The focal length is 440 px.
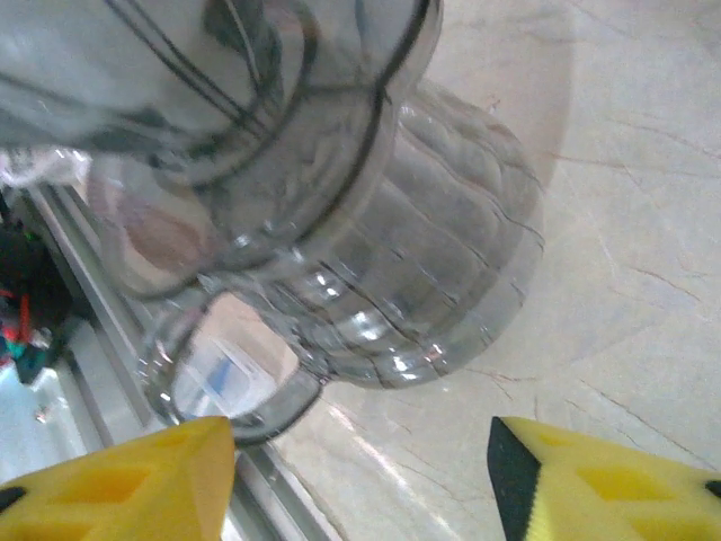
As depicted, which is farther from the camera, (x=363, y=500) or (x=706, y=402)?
(x=363, y=500)

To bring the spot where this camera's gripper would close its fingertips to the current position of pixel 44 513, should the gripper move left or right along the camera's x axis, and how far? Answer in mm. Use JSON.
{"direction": "left", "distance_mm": 42}

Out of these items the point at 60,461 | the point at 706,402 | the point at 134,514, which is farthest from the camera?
the point at 60,461

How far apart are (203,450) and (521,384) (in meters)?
0.102

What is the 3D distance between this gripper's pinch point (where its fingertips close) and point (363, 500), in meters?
0.079

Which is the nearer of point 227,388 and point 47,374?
point 227,388

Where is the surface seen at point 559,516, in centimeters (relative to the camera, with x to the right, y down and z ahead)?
(2.9, 3.5, 6.3)

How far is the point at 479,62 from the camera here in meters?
0.188

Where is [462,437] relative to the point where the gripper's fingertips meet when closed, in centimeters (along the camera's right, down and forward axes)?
(3.4, 2.0, 5.3)

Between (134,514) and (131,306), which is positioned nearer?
(134,514)

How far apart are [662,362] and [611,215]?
0.048 metres

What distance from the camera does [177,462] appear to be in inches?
2.75

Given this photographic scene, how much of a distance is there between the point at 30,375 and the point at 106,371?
0.080 metres

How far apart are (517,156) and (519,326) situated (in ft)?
0.211

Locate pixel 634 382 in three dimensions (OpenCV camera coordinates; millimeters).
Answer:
(80, 32, 125)

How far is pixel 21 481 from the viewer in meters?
0.065

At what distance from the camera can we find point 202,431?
0.081 meters

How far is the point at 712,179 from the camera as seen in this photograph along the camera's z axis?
0.130m

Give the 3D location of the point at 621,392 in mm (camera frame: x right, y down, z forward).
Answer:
(77, 35, 126)

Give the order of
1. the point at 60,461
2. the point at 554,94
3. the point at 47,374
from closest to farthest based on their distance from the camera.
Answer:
the point at 554,94 < the point at 60,461 < the point at 47,374

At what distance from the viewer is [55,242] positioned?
1.152 feet

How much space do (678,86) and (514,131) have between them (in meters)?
0.052

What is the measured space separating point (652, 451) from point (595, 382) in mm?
22

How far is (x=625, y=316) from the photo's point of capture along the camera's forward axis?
131 millimetres

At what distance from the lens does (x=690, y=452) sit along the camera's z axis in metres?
0.115

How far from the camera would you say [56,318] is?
29.8 centimetres

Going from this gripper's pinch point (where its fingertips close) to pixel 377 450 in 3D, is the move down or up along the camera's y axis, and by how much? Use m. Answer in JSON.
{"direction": "down", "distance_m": 0.029}
